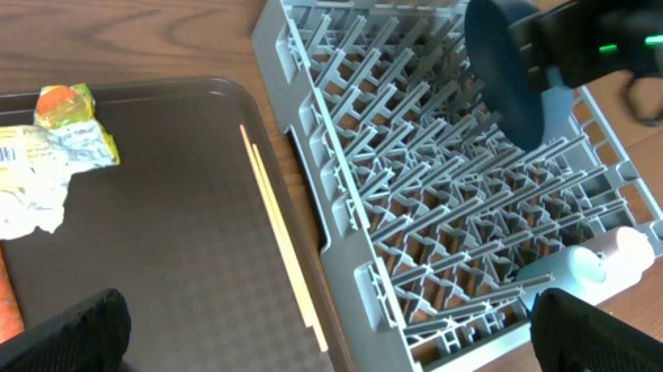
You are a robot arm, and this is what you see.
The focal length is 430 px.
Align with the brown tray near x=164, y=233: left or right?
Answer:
left
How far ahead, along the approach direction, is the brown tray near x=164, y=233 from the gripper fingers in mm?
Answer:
276
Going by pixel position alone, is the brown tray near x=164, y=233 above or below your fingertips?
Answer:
above
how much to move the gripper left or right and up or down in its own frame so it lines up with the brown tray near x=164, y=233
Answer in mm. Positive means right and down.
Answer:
[-167, 178]
